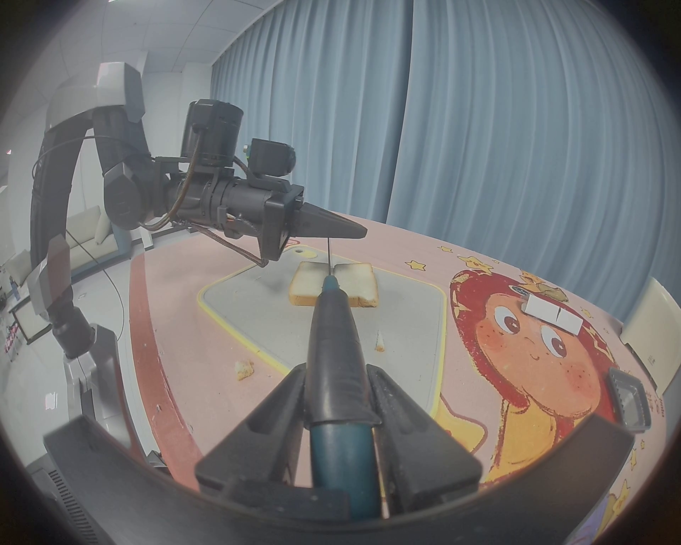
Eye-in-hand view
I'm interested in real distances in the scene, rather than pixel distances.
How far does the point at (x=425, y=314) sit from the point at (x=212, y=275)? 27.4 cm
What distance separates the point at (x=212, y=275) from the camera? 22.2 cm
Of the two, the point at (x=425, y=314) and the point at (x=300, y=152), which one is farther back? the point at (x=300, y=152)
